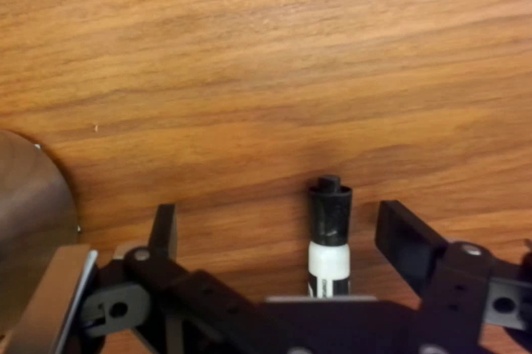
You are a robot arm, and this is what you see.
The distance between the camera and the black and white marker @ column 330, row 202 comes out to 16 centimetres.
